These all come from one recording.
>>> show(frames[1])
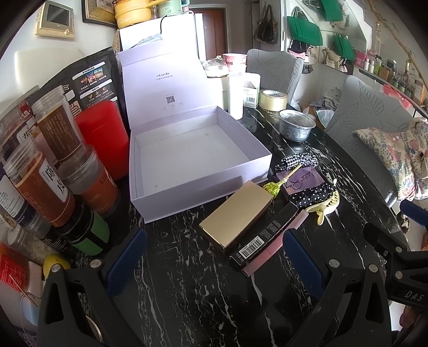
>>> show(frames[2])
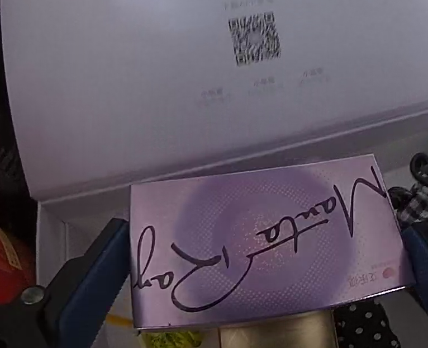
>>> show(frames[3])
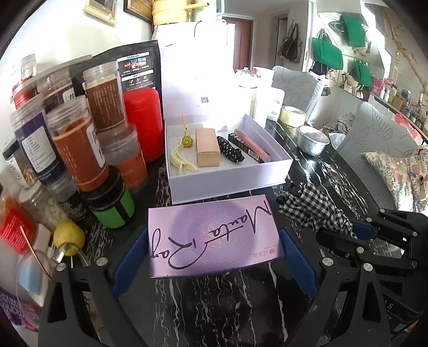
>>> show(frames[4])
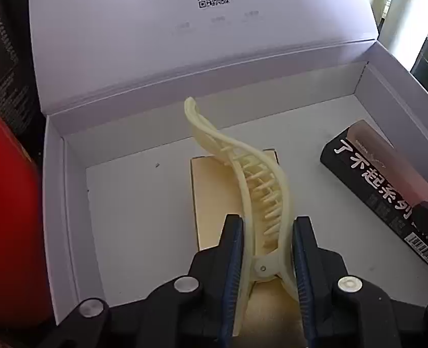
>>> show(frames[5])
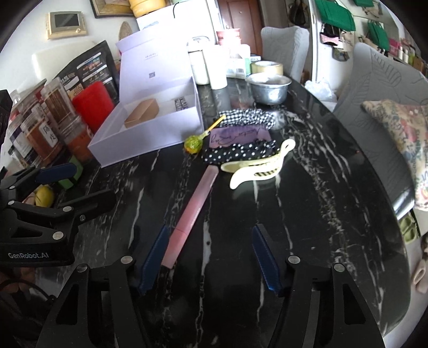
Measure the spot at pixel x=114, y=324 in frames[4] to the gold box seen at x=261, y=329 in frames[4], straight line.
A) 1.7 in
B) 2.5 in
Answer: B
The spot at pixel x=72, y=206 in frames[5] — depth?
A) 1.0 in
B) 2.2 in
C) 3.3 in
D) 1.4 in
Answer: C
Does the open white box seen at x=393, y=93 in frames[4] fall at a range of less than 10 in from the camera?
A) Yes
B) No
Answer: A
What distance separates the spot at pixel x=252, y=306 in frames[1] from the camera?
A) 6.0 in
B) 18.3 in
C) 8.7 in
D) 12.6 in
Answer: A
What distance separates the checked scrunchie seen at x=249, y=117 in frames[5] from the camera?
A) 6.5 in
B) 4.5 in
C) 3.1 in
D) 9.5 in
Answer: D
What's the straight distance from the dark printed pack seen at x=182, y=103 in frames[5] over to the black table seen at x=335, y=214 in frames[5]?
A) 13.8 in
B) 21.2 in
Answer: A
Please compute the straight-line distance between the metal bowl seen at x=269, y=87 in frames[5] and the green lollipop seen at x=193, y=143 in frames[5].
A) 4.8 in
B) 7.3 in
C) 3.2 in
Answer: B
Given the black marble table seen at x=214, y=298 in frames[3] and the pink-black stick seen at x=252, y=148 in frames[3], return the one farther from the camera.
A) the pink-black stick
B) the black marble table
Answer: A
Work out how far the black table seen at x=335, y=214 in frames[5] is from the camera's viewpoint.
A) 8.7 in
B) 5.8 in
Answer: B
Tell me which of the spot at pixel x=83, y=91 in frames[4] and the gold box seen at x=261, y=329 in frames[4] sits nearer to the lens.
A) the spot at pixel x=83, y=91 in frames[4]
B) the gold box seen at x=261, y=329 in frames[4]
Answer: B
